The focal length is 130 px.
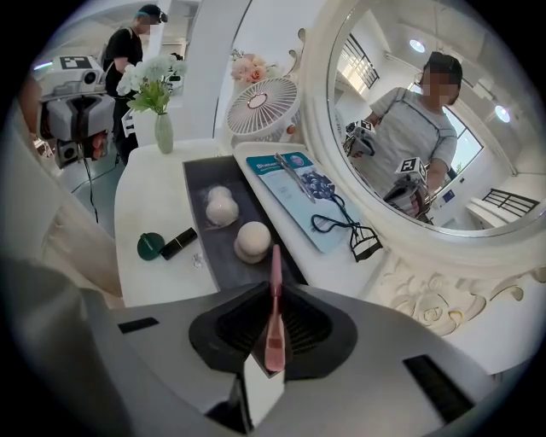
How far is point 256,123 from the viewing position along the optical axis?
0.181 metres

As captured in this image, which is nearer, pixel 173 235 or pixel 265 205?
pixel 265 205

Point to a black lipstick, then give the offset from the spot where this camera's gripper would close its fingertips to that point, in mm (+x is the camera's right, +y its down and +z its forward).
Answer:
[180,243], offset (-162, -11, 90)

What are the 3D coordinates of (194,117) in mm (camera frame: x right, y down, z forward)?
(-590, -746, 695)

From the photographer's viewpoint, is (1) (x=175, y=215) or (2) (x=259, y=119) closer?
(2) (x=259, y=119)

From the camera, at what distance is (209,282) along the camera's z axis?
0.199 m

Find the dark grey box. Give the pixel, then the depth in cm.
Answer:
[198, 175], 15.9 cm

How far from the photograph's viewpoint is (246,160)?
0.157 metres

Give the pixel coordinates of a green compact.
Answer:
(151, 245)

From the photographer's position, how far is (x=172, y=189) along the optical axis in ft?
0.868

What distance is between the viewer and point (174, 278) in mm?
177

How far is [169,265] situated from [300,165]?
0.284 m

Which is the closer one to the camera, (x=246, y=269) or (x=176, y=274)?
(x=246, y=269)

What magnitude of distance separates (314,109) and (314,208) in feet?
0.653

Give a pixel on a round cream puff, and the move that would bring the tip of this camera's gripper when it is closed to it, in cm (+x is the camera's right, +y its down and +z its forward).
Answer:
(253, 240), offset (-1.3, -3.3, 1.4)

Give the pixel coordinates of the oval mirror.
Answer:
(427,128)

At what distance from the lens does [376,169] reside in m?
0.535

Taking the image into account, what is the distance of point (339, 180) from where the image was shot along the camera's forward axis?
19.5 cm

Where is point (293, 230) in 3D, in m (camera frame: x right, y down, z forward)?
(0.018, 0.011, 0.127)

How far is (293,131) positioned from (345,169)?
0.109 m

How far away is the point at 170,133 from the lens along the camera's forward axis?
0.276 metres

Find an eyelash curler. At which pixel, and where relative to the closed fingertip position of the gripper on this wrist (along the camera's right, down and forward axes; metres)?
(351, 225), offset (0.099, -0.046, 0.035)

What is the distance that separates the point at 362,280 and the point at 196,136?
1.255 metres
